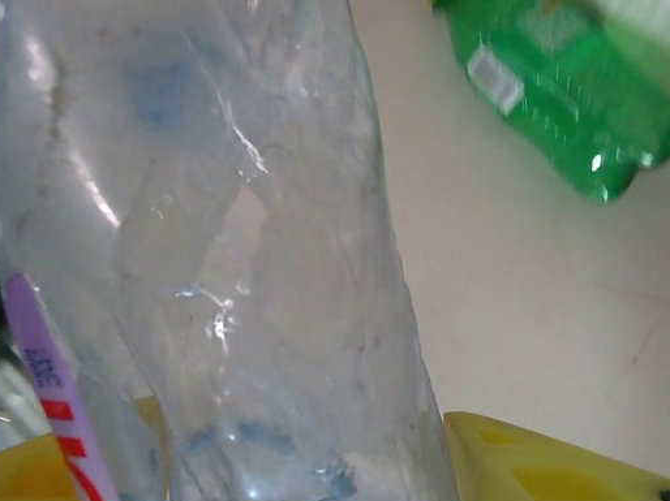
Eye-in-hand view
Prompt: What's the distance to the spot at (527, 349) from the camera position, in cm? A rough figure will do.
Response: 29 centimetres

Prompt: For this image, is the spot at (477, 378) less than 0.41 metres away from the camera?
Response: yes

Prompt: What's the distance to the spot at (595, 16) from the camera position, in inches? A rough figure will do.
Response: 10 inches

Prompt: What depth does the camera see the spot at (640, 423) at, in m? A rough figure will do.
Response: 0.27 metres

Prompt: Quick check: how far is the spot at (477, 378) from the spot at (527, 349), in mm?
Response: 31 millimetres

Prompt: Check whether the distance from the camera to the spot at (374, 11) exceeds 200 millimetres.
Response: yes

